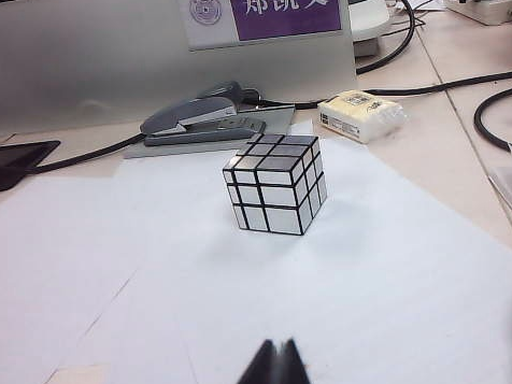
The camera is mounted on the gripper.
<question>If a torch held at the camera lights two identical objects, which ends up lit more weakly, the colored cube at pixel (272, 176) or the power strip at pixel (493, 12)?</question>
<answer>the power strip</answer>
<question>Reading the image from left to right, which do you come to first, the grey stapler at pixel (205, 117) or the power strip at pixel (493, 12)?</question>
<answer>the grey stapler</answer>
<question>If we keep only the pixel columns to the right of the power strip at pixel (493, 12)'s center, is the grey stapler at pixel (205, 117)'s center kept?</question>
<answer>no</answer>
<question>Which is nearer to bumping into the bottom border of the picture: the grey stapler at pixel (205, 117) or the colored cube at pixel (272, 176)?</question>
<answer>the colored cube</answer>
